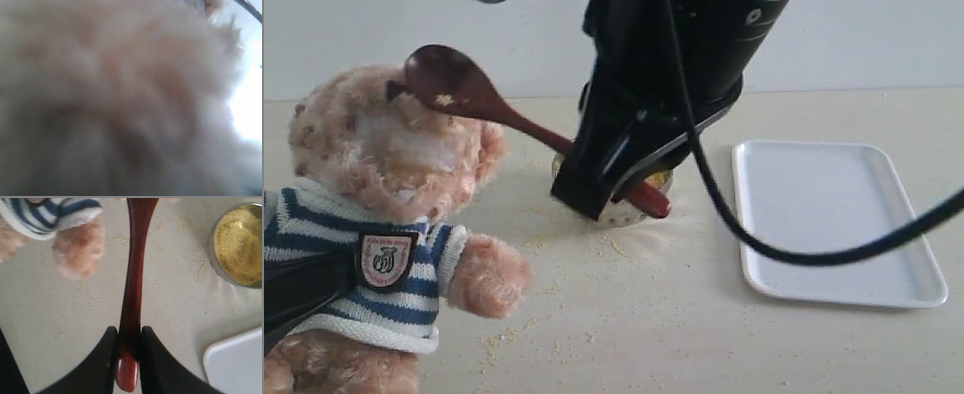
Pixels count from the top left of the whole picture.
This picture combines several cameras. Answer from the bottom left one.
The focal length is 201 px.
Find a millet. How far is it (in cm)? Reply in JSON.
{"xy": [241, 243], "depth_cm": 34.9}
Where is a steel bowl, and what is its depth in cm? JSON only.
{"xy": [213, 259], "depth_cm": 33.2}
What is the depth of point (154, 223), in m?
0.39
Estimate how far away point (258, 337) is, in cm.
38.8
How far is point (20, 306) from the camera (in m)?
0.37
